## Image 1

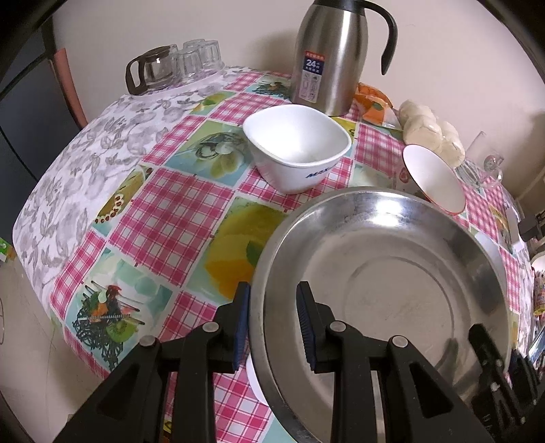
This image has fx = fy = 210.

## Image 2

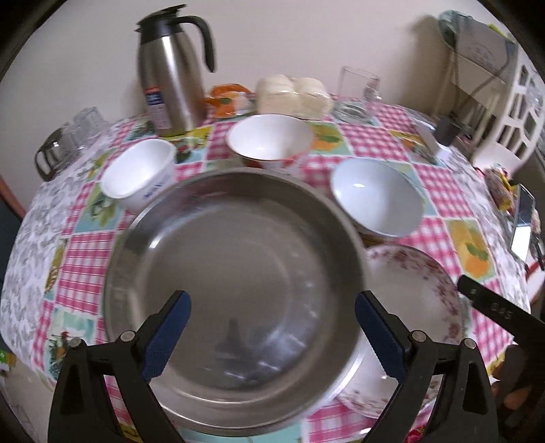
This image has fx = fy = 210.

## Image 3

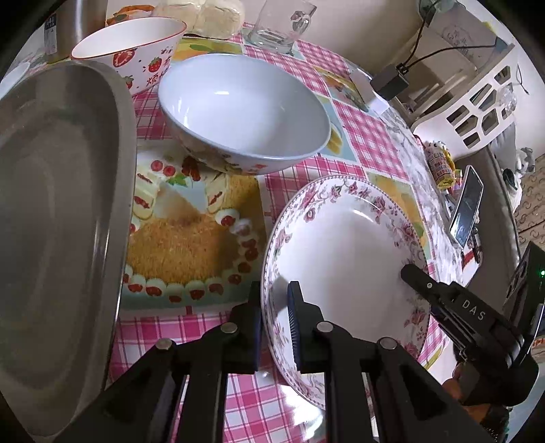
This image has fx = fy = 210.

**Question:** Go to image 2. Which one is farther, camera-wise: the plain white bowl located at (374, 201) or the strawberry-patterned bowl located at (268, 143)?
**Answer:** the strawberry-patterned bowl

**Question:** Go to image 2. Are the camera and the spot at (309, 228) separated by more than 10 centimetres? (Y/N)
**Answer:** Y

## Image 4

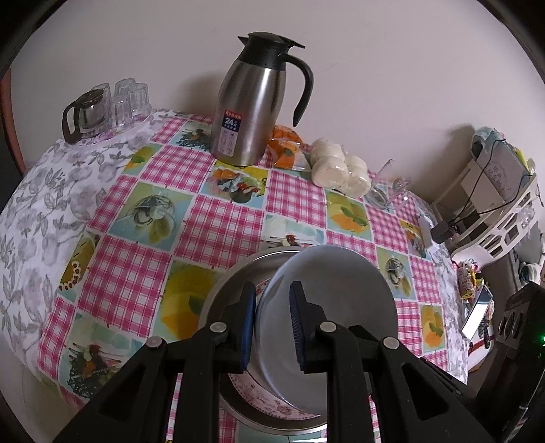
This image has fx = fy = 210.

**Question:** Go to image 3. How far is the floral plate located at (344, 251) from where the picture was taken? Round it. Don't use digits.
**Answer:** sixteen centimetres

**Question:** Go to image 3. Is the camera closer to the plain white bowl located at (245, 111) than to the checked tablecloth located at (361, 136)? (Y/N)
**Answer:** Y

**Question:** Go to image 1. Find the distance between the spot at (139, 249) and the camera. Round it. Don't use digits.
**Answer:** twenty centimetres

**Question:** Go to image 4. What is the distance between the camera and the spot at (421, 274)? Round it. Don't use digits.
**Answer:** forty-two centimetres

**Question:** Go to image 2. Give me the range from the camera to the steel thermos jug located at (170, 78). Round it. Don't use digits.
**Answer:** twenty-six centimetres

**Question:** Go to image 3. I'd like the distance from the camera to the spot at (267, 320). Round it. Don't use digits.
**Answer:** ten centimetres

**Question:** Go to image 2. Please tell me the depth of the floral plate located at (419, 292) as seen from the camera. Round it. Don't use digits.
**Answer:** nineteen centimetres

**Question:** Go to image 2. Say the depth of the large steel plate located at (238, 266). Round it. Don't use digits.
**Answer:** nineteen centimetres

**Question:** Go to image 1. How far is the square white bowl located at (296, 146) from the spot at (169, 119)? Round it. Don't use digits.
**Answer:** twenty-four centimetres

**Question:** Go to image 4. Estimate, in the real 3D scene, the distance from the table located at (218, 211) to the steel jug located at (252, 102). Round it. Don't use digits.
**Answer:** twenty centimetres

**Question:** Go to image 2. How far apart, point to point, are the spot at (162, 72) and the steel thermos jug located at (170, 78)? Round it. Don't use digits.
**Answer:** two centimetres

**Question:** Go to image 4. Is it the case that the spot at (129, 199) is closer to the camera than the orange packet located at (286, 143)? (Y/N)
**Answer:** Y

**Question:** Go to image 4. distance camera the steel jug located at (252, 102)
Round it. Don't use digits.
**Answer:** thirty-one centimetres

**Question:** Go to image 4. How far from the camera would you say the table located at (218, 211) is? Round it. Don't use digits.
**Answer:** thirty-four centimetres

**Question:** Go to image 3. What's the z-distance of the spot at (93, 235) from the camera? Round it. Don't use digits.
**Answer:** seven centimetres

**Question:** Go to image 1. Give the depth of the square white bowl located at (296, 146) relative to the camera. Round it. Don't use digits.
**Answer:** twenty-seven centimetres

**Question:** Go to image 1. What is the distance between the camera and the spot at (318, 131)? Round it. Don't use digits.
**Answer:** twenty-four centimetres

